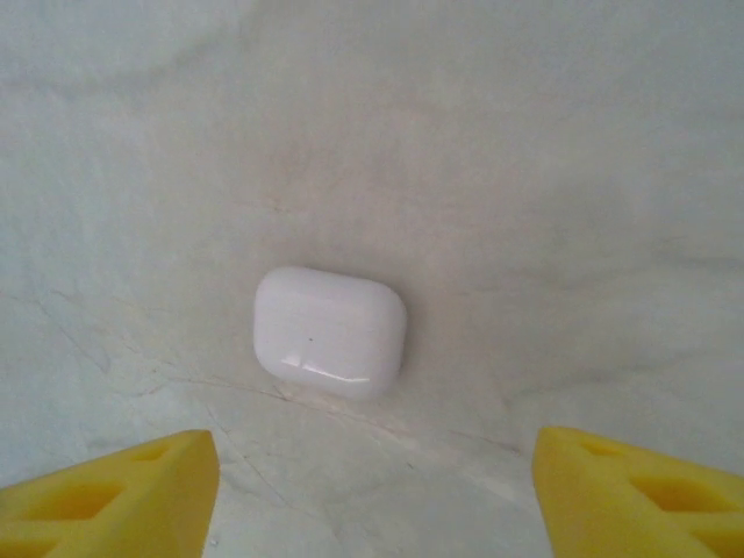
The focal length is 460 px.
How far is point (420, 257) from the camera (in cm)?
16.6
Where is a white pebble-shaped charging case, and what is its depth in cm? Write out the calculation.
Location: (329, 330)
Edge pixels: (255, 318), (402, 347)
Span in the image = √((402 − 255)² + (347 − 318)²) = 150 px
True span ≈ 5.7 cm
Distance from the camera = focal length × true span / span in the image = 460 × 5.7 / 150 = 17.5 cm
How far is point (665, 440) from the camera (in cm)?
14.2
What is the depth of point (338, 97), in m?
0.170
